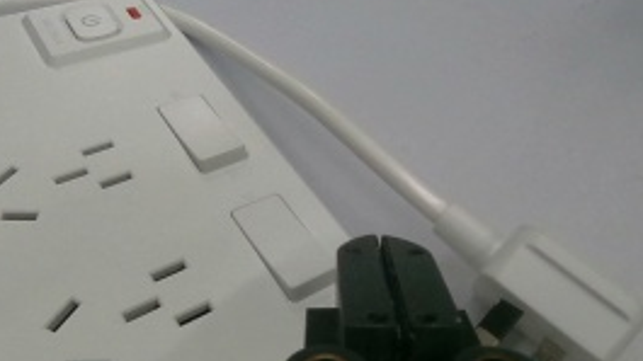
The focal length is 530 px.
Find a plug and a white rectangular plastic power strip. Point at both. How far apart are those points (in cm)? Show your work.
Plug: pixel (583, 318), depth ≈ 11.5 cm
White rectangular plastic power strip: pixel (129, 233), depth ≈ 12.3 cm
Offset across the image ≈ 10.4 cm
Depth offset = 12.3 - 11.5 = 0.8 cm
Total distance = √(offset across the image² + depth offset²) = √(10.4² + 0.8²) = 10.4 cm
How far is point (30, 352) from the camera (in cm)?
10.4
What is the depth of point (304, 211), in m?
0.134
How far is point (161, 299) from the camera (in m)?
0.114
